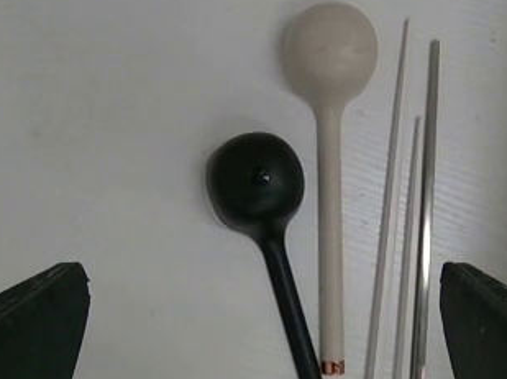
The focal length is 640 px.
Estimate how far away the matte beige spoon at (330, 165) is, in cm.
29.8
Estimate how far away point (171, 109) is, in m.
0.308
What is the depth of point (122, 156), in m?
0.303
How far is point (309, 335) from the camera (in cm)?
30.2
